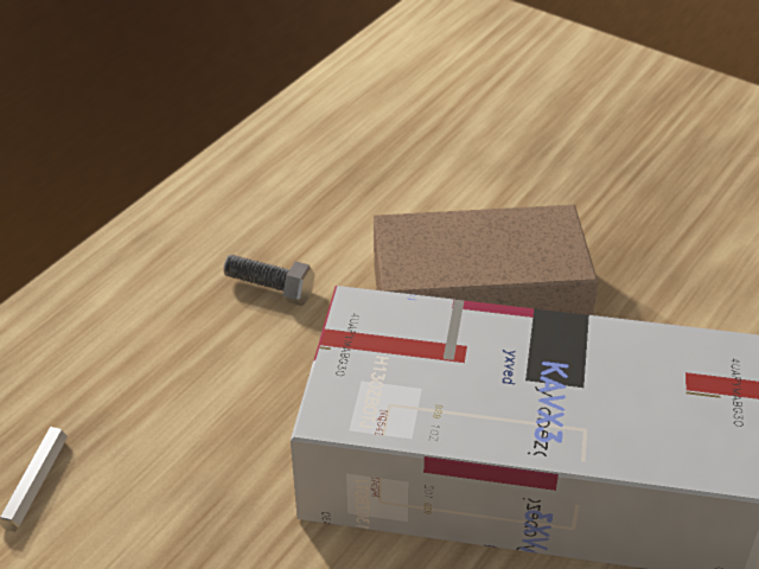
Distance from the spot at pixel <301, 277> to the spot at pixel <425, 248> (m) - 0.04 m
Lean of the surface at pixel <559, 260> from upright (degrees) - 90°
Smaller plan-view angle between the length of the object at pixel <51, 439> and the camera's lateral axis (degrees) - 77°
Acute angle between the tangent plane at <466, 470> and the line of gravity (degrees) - 1°
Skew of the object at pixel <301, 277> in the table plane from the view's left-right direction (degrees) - 21°
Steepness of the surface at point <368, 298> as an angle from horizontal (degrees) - 0°
